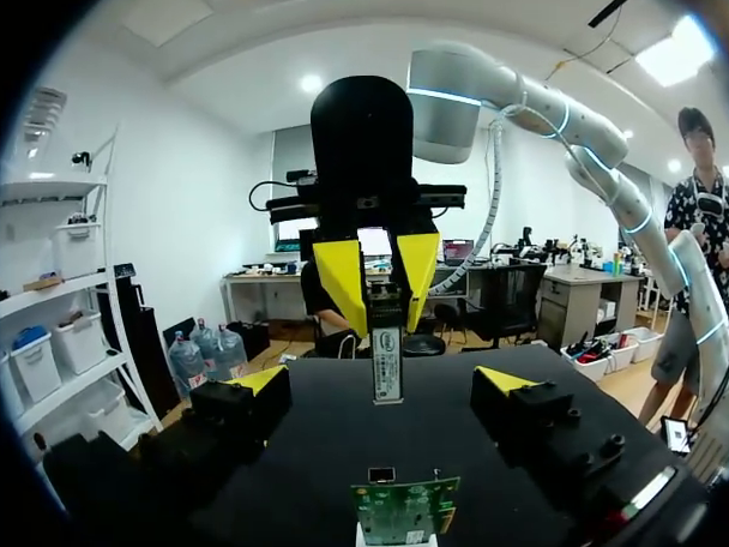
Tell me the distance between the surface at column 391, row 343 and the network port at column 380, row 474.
That's roughly 0.093 m.
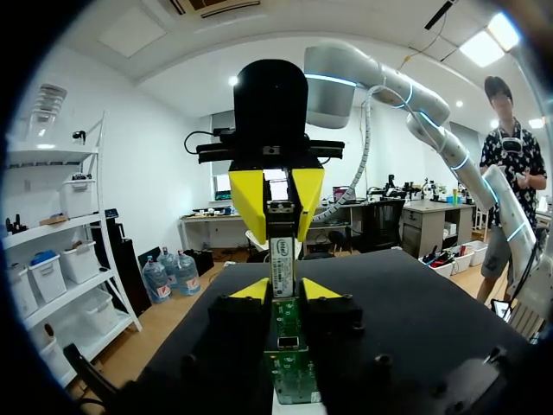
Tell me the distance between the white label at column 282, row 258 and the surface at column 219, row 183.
That's roughly 3.564 m.
